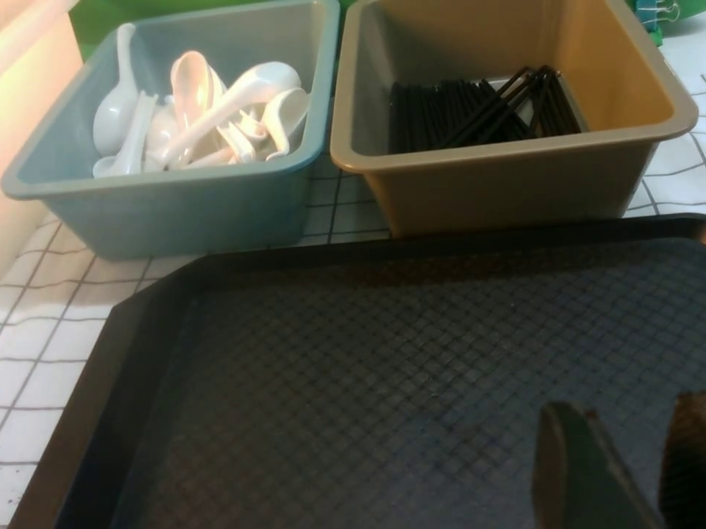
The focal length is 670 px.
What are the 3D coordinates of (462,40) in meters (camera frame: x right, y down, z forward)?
(0.112, -0.229, 0.680)

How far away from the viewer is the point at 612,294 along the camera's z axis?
431 millimetres

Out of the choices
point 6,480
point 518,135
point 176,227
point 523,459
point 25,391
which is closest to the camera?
point 523,459

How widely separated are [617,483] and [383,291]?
38.7 cm

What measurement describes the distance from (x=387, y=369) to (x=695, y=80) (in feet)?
1.474

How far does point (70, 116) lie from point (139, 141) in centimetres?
5.9

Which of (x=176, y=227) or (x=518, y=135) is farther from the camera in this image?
(x=518, y=135)

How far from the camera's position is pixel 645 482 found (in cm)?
32.8

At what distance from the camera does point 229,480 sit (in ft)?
1.232

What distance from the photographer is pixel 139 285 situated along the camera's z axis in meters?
0.526

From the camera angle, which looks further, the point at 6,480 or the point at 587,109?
the point at 587,109

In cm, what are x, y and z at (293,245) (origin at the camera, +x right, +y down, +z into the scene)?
(-4.8, -1.6, 53.9)

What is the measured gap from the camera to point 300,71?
70.7 centimetres

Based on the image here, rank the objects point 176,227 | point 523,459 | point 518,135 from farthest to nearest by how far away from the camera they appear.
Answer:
point 518,135, point 176,227, point 523,459

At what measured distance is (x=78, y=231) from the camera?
519mm

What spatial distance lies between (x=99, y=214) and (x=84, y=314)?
0.075 meters

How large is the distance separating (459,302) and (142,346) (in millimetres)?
211

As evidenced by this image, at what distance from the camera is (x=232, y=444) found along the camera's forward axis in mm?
394

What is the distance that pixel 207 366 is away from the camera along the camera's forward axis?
44.6cm

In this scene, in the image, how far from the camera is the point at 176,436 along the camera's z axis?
1.332 ft

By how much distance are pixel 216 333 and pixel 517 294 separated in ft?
0.684

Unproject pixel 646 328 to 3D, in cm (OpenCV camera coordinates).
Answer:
(18.0, 4.0, 40.4)

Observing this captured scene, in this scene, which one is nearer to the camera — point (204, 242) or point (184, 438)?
point (184, 438)
